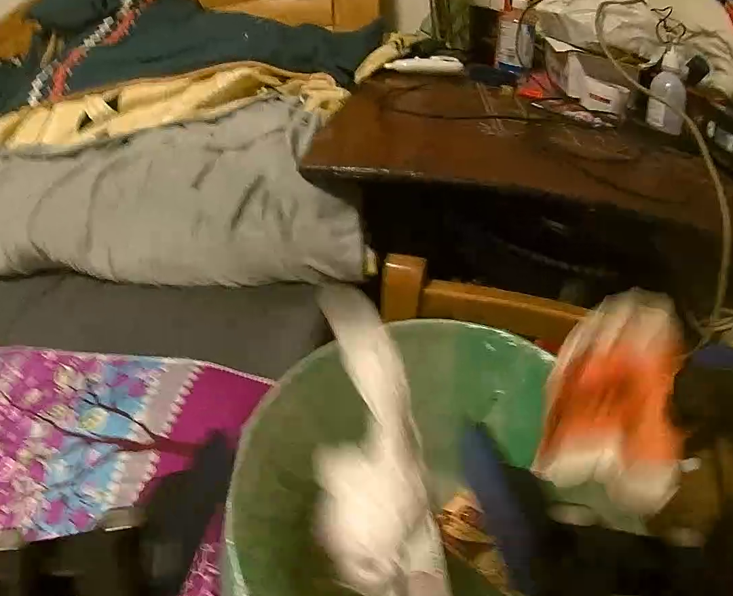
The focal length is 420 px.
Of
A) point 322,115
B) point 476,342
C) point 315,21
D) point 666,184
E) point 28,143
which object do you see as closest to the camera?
point 476,342

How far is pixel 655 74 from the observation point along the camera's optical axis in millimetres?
487

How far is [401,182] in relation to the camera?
1.206 feet

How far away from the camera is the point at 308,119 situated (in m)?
0.485

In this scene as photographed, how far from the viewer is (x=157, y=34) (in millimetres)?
636

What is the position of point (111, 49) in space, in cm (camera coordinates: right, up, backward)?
(-49.0, 50.3, -59.7)

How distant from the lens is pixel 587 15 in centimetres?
48.5

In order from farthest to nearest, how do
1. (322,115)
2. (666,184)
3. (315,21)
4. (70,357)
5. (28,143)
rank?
(315,21) > (28,143) > (322,115) > (666,184) > (70,357)

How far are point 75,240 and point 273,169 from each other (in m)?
0.256

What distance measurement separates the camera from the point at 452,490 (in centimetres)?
28.0

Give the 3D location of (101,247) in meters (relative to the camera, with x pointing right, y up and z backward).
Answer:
(-0.300, 0.064, -0.403)

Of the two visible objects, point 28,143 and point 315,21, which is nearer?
point 28,143

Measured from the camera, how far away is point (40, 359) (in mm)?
335

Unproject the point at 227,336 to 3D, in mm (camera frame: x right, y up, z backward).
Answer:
(-126, -34, -361)

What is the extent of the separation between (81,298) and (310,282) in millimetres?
280

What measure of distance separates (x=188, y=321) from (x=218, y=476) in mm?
307

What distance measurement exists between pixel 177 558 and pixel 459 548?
235 mm

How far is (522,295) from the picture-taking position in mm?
333

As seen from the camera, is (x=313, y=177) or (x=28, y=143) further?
(x=28, y=143)

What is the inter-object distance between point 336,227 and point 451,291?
0.133 metres

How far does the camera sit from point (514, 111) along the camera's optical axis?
1.758ft

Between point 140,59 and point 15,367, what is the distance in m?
0.574

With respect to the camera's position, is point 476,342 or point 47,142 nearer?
point 476,342
